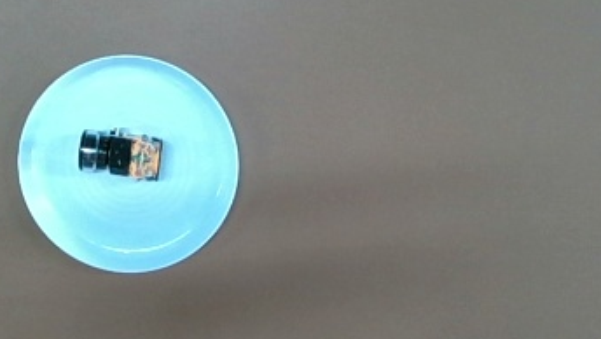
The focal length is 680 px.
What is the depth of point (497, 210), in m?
0.602
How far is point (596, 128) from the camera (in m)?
0.590
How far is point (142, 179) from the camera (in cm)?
56.7
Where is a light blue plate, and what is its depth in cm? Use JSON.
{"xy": [124, 226], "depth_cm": 59.6}
